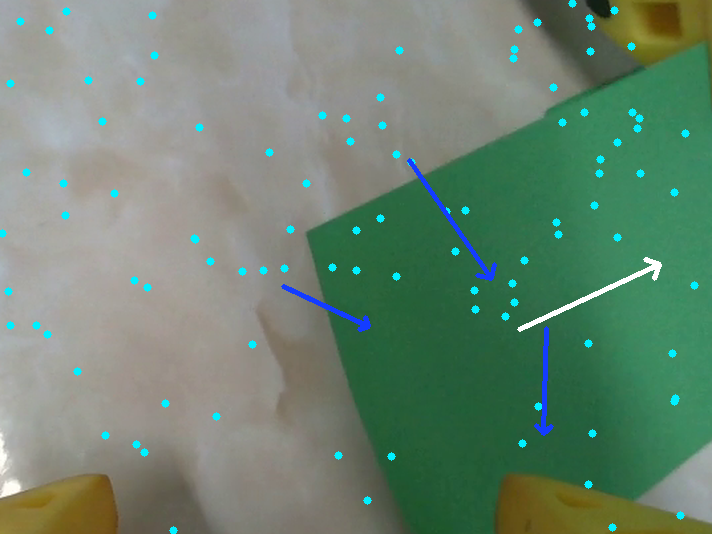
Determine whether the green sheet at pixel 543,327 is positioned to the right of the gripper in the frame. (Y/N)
Y
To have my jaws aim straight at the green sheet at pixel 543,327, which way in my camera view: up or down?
up
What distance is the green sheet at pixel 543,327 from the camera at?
11.0 cm
